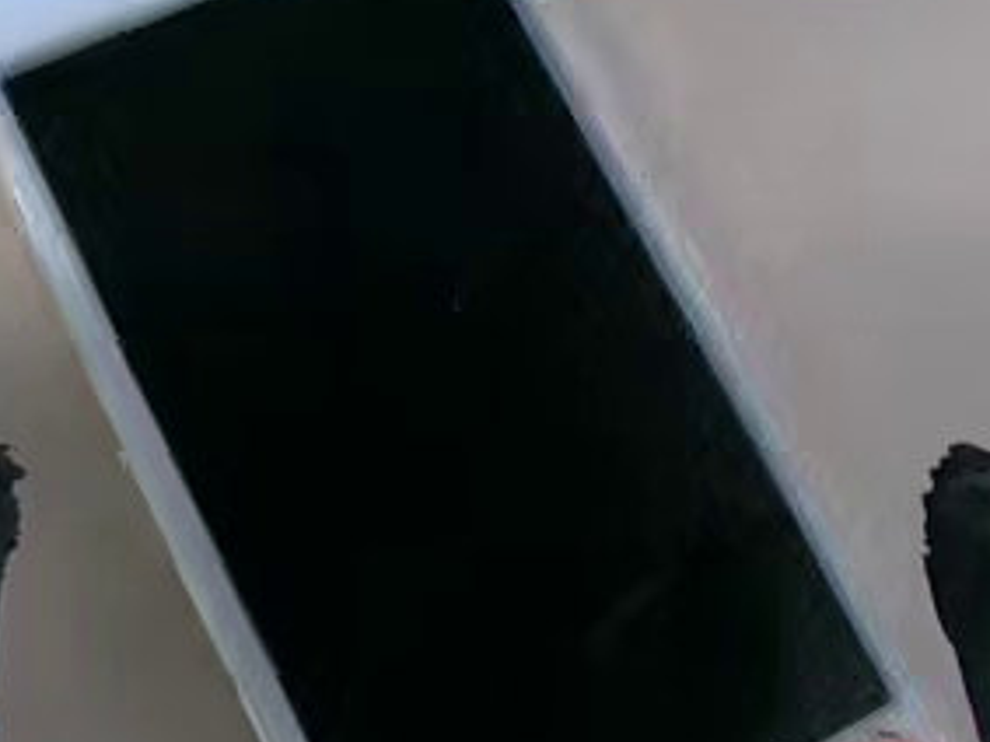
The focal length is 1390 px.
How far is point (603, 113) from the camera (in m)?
0.133
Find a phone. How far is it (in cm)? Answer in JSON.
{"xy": [435, 418], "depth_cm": 12.0}
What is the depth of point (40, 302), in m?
0.124
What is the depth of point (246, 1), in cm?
13.1
